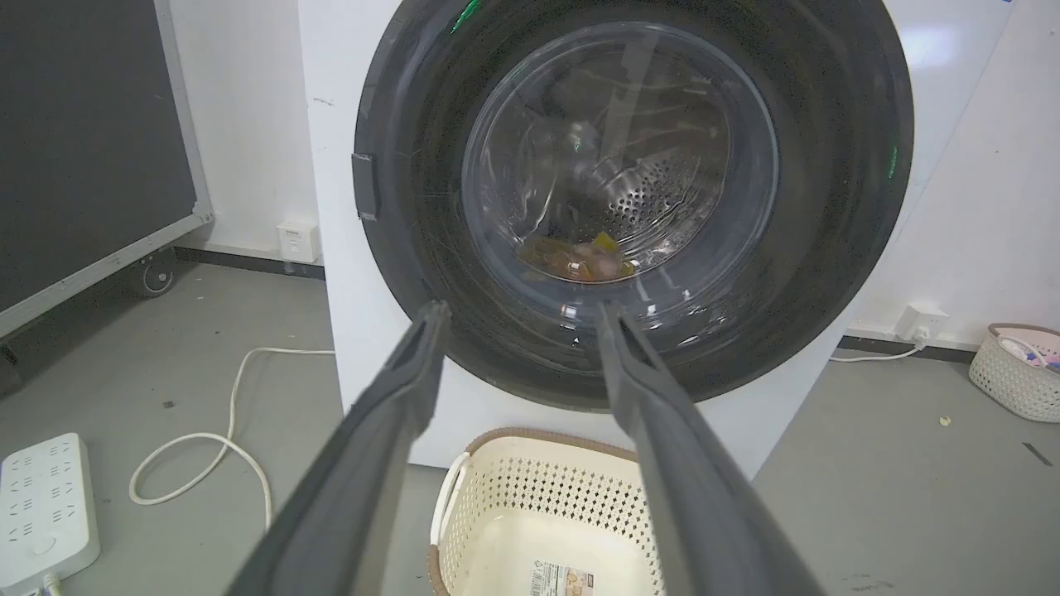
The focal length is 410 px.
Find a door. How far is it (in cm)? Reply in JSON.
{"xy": [829, 165], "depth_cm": 34.7}
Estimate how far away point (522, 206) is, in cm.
45.8
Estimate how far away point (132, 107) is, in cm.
79.4
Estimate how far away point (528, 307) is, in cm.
48.4
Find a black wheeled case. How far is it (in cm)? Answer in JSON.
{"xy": [82, 141], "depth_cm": 70.7}
